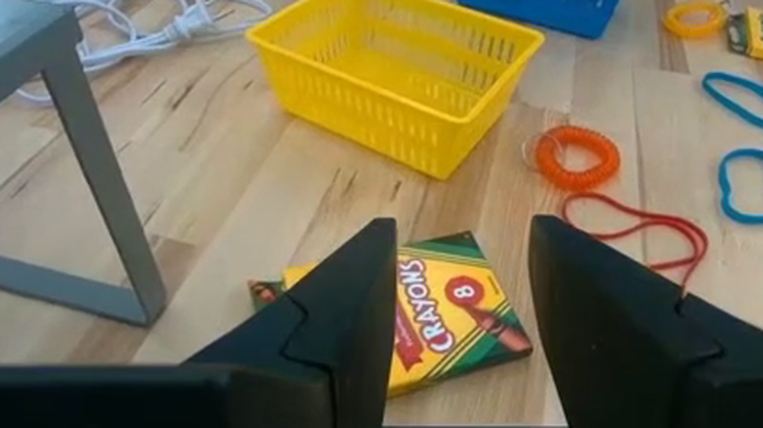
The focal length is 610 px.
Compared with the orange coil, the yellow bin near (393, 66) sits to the left in the photo.
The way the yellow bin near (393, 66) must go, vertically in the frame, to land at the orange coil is down.
